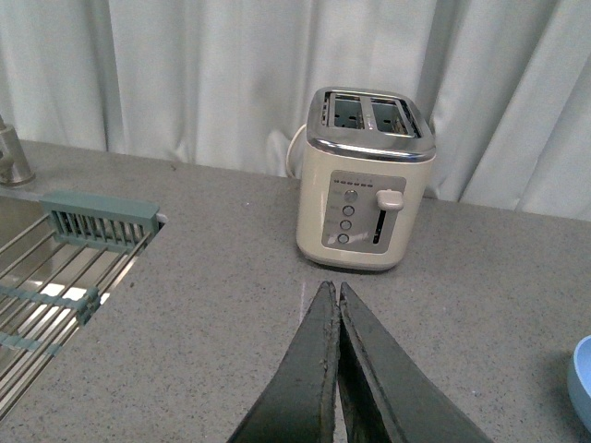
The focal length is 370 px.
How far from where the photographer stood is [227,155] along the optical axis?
0.719 metres

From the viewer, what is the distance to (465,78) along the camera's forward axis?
21.53 inches

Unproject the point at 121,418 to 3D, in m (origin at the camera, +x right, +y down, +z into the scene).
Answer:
(-0.155, 0.171, 0.325)

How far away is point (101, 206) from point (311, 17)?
0.448 m

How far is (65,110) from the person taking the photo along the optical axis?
2.347 ft

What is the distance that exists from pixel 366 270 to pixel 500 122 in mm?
329

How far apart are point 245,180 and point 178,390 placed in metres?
0.426

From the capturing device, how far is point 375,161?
0.396 metres

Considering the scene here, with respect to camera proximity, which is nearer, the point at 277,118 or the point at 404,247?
the point at 404,247

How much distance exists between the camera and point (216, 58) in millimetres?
618

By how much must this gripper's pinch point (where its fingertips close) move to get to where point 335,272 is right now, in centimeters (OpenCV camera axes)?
(4.5, 4.4, 40.1)

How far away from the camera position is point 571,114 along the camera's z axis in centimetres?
56.8

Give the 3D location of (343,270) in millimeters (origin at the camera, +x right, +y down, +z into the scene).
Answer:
(65, 60, 506)

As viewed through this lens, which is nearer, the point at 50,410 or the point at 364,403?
the point at 364,403

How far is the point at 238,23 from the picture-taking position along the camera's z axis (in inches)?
22.79

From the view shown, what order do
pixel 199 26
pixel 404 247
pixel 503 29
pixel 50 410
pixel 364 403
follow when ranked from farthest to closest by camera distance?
pixel 199 26
pixel 503 29
pixel 404 247
pixel 50 410
pixel 364 403

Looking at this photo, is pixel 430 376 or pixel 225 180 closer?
pixel 430 376

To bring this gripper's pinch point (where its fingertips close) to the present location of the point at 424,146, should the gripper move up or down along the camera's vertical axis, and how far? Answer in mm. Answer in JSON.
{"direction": "up", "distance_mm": 108}

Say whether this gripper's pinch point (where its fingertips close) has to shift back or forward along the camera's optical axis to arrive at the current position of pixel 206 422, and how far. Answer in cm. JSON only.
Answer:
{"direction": "forward", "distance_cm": 22.6}

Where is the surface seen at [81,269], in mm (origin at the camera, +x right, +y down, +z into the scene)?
(-320, 63, 548)

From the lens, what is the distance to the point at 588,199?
640 mm

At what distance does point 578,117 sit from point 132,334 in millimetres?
702

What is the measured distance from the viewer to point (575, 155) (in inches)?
23.63

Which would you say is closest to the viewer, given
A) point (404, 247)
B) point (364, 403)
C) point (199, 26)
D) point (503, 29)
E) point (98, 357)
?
point (364, 403)

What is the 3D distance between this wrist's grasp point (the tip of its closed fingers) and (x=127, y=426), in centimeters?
31.1

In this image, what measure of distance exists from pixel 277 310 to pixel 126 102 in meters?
0.500

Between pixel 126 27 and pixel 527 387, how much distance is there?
0.746 meters
